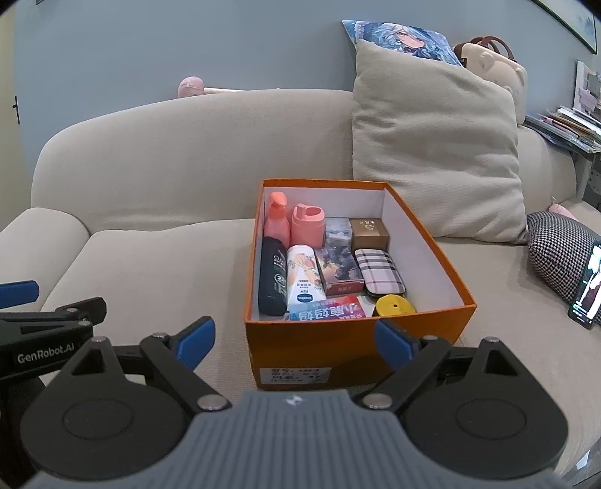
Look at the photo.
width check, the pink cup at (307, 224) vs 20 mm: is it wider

Yes.

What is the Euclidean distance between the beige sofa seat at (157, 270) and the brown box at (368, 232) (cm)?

I get 36 cm.

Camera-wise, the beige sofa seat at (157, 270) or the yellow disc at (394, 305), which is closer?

The yellow disc is closer.

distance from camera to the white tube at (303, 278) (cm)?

It's about 39 cm away.

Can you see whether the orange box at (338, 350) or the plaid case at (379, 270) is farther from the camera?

Probably the plaid case.

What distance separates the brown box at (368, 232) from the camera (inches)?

Close to 17 in.

